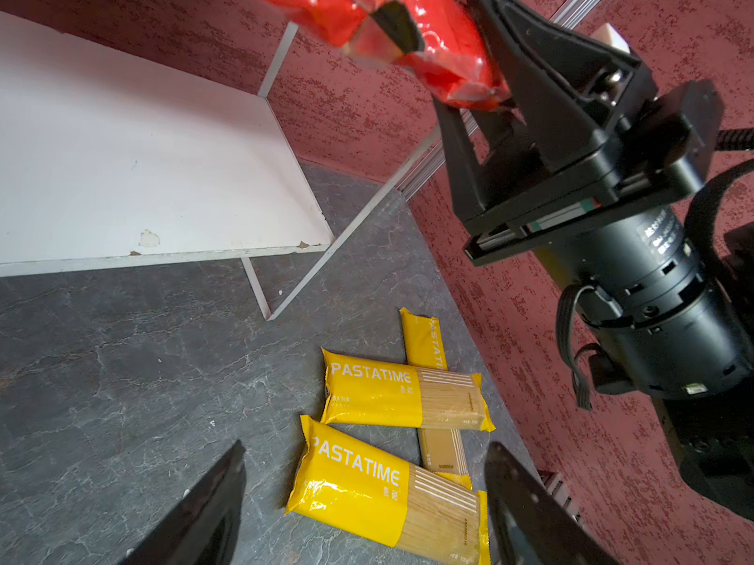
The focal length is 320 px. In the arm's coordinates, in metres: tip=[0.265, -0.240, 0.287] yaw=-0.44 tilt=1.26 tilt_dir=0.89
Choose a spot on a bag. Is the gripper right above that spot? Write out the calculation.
Bag: at (439, 442)
Going straight down, the gripper lands at: (160, 540)
Error right in the picture ≈ 0.331 m
Error up in the picture ≈ 0.118 m
Picture right, in the arm's axes = (cos(yaw), sin(yaw)) = (cos(-0.44), sin(-0.44)) = (0.905, -0.426)
Picture up, in the arm's axes = (-sin(yaw), cos(yaw)) = (0.426, 0.905)
Move = error right × picture right + error up × picture up = 0.331 × (0.905, -0.426) + 0.118 × (0.426, 0.905) = (0.350, -0.034) m
Target = tip + move = (0.265, -0.240) + (0.350, -0.034) = (0.615, -0.274) m
Distance to move = √(0.350² + (-0.034)²) = 0.352 m
Lined up (within 0.02 m)? 0.352 ≥ 0.02, so no
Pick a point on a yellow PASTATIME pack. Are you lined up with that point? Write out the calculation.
Yellow PASTATIME pack: at (351, 487)
Going straight down, the gripper lands at: (160, 540)
Error right in the picture ≈ 0.169 m
Error up in the picture ≈ 0.047 m
Picture right, in the arm's axes = (cos(yaw), sin(yaw)) = (cos(-0.44), sin(-0.44)) = (0.905, -0.426)
Picture up, in the arm's axes = (-sin(yaw), cos(yaw)) = (0.426, 0.905)
Move = error right × picture right + error up × picture up = 0.169 × (0.905, -0.426) + 0.047 × (0.426, 0.905) = (0.173, -0.029) m
Target = tip + move = (0.265, -0.240) + (0.173, -0.029) = (0.438, -0.269) m
Distance to move = √(0.173² + (-0.029)²) = 0.175 m
Lined up (within 0.02 m)? 0.175 ≥ 0.02, so no
